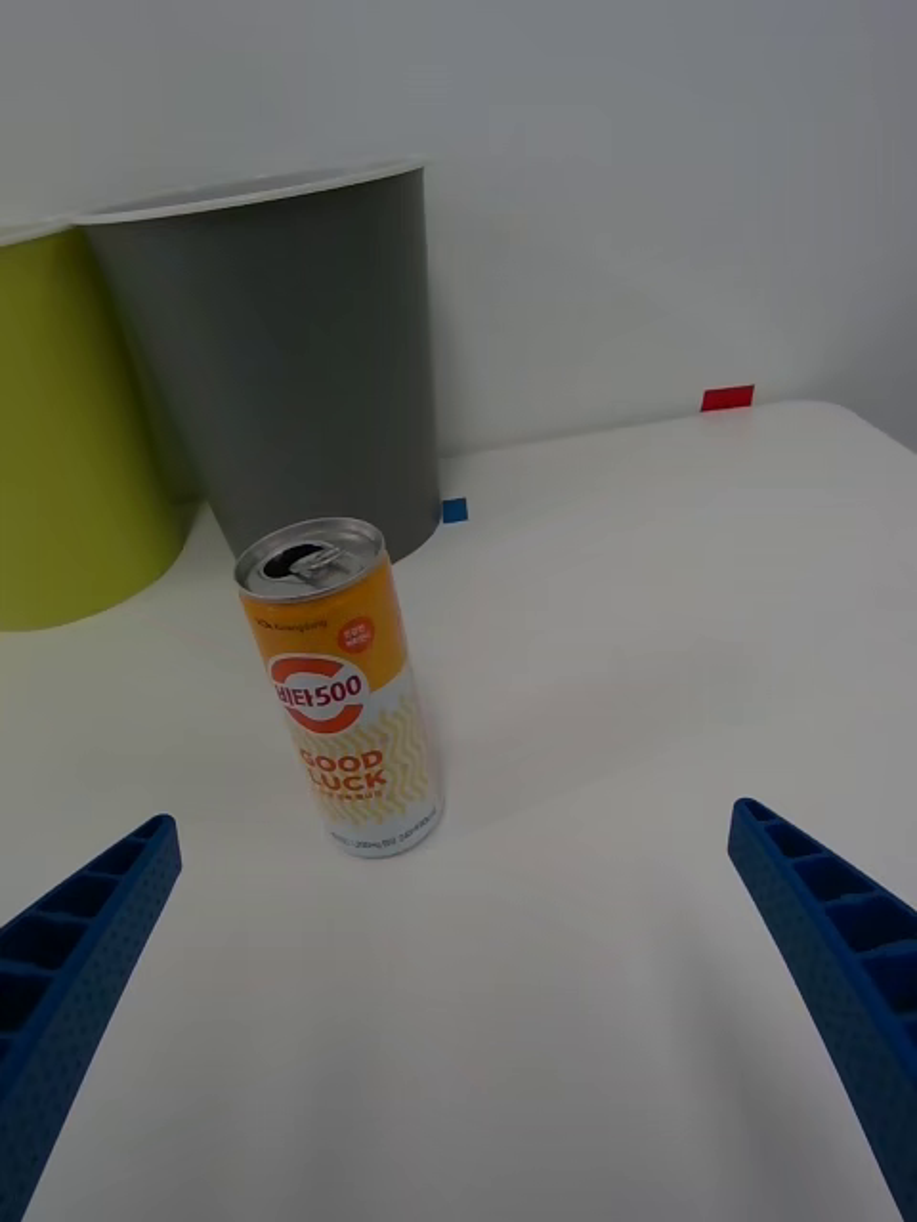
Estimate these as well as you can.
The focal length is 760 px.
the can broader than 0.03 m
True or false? True.
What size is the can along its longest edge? Roughly 0.139 m.
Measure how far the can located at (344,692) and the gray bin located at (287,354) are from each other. Roughly 0.232 m.
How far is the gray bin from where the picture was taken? Roughly 0.407 m.
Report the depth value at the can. Roughly 0.256 m.
